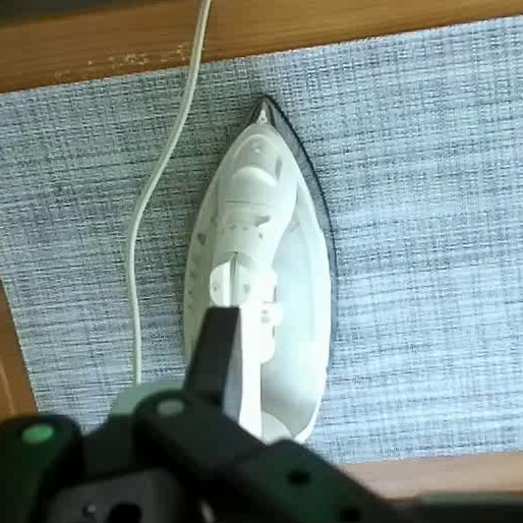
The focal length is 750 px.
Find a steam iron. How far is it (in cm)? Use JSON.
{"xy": [260, 257], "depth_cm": 45.4}
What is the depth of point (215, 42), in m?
0.527
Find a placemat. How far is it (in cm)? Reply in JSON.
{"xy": [427, 110], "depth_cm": 52.7}
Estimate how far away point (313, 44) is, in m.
0.521
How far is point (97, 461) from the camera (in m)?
0.111
